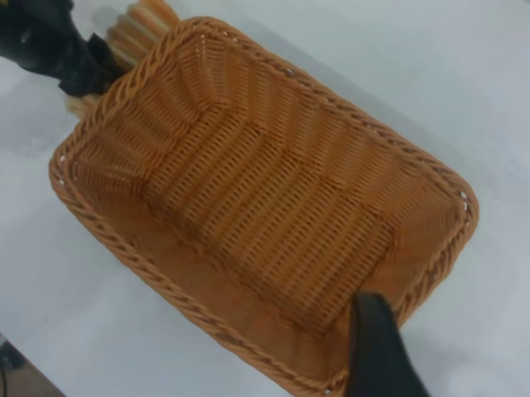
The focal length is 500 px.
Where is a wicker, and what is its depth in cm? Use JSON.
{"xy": [252, 194], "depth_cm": 46.3}
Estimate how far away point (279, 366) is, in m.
0.343
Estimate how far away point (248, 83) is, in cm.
44.8
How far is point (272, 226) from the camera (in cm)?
45.2
